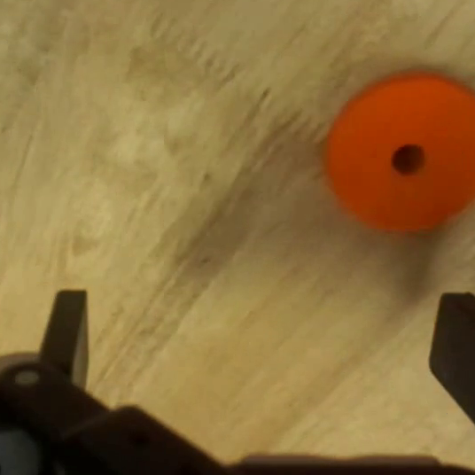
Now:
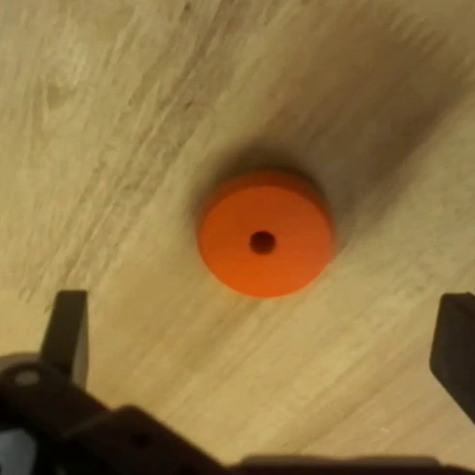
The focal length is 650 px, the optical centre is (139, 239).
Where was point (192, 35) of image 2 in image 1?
[210, 201]
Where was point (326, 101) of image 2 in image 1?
[334, 266]
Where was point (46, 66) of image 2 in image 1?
[74, 219]
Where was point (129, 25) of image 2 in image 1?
[153, 188]
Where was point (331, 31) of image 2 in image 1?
[339, 205]
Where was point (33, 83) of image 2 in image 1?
[60, 233]
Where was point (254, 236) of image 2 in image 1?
hidden
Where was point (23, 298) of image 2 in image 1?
hidden
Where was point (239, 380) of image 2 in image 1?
out of view
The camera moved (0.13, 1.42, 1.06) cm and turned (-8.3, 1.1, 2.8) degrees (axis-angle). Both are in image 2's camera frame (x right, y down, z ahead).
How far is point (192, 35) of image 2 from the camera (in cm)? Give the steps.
Same point in image 1: (210, 201)
Lens distortion: small
Corrected for the turn = (210, 201) rotated by (8.3, -1.1, -2.8) degrees = (194, 102)
Parallax in y = 102 - 35 = 67 px
Pixels from centre = 102 - 239 = -137 px
Depth = (focal length * move down - pixels from centre * move ahead) / parallax = (650 * 1.42 - (-137) * 1.06) / 67 = (923 - (-145.22)) / 67 = 1068.22 / 67 = 15.9 cm
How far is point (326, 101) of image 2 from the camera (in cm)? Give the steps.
Same point in image 1: (334, 266)
Lens distortion: small
Corrected for the turn = (334, 266) rotated by (8.3, -1.1, -2.8) degrees = (320, 162)
Parallax in y = 162 - 101 = 61 px
Pixels from centre = 162 - 239 = -77 px
Depth = (focal length * move down - pixels from centre * move ahead) / parallax = (650 * 1.42 - (-77) * 1.06) / 61 = (923 - (-81.62)) / 61 = 1004.62 / 61 = 16.5 cm
